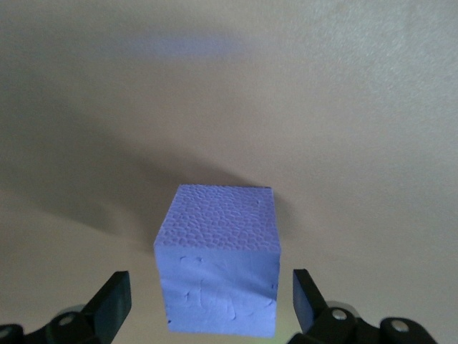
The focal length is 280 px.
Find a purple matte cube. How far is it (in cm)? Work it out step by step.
Position in the image: (217, 244)
Endpoints: (156, 258), (279, 262)
Apparent span = sqrt((279 - 156)**2 + (262 - 258)**2) = 123 px
Real span ~ 5.6 cm
Depth = focal length * real span / apparent span = 280 * 5.6 / 123 = 12.7 cm
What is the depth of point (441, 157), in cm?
15.8
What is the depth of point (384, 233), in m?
0.184
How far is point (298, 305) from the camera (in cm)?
13.7
